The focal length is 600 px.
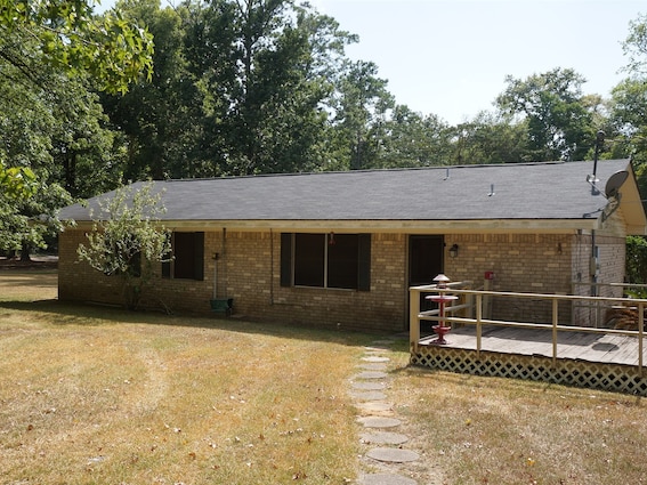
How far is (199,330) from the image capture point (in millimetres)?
12108

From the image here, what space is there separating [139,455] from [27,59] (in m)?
13.0

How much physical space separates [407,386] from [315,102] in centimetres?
3071

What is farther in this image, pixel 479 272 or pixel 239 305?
pixel 239 305

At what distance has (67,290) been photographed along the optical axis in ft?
58.3

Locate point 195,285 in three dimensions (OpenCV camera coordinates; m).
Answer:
(-3.23, 1.10, 15.13)

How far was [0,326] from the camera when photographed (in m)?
12.4

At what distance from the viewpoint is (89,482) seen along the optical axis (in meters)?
4.56

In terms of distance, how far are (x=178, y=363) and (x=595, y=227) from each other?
7034 mm

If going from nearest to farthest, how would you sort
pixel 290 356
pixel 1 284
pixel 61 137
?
1. pixel 290 356
2. pixel 61 137
3. pixel 1 284

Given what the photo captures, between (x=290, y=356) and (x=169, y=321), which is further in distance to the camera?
(x=169, y=321)

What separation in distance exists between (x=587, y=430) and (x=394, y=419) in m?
1.89

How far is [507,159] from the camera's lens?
51148 millimetres

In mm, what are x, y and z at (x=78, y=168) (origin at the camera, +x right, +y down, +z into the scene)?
(-14790, -4471, 36191)

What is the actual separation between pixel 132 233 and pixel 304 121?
2293cm

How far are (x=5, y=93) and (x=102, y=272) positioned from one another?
498 centimetres

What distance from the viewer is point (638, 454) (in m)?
5.22

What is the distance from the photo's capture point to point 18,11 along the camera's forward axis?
14.1ft

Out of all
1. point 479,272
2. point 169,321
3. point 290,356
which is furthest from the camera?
point 169,321

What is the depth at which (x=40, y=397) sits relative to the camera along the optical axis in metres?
6.94

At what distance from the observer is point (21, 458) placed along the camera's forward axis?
16.6ft

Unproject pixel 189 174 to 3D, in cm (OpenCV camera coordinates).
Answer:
(-779, -399, 3497)

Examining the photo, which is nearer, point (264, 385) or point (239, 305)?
point (264, 385)
